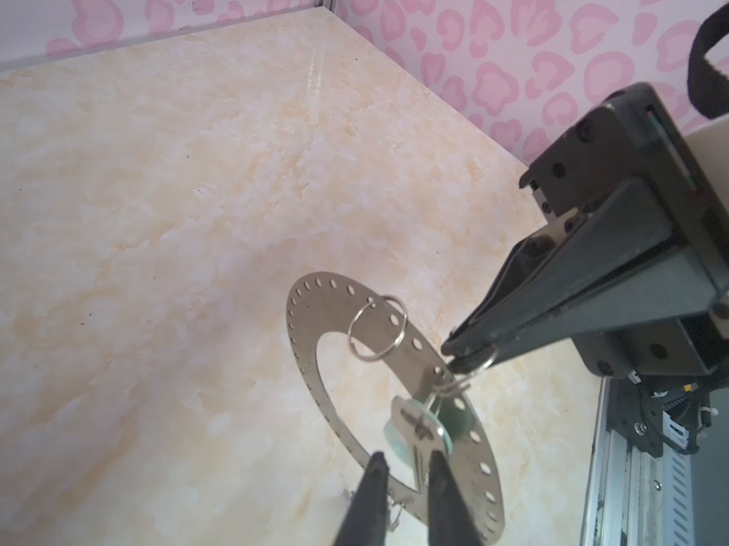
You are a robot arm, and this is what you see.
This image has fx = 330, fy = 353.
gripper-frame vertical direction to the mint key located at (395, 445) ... down
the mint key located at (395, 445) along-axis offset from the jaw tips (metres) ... 0.03
